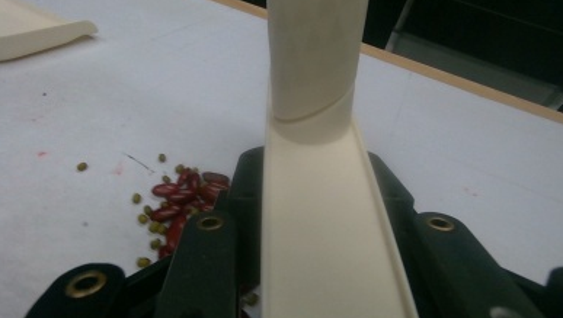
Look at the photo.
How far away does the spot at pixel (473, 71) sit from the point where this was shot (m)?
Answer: 1.415 m
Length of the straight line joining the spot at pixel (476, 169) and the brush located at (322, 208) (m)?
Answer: 0.219 m
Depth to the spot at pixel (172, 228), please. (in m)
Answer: 0.153 m
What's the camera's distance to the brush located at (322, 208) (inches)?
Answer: 3.1 in
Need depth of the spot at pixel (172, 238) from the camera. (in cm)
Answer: 14.8 cm
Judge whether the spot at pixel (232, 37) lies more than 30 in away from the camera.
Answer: no
